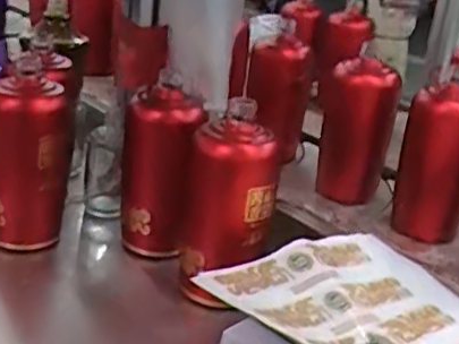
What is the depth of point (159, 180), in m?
0.63
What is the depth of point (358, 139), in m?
0.76
